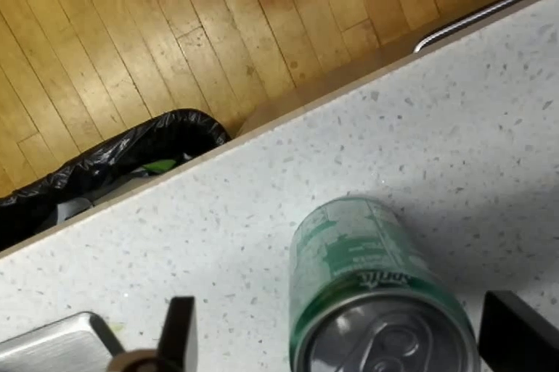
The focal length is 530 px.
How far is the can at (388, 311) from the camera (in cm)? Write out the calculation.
True size: about 5.3 cm
Opposite edges: (288, 317), (464, 308)
Size in the image = sqrt((464 - 288)^2 + (317 - 308)^2) = 176 px
Depth = focal length * true size / size in the image = 530 * 5.3 / 176 = 16.0 cm
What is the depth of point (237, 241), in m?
0.255
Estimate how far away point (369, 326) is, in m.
0.158
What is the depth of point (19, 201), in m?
0.654
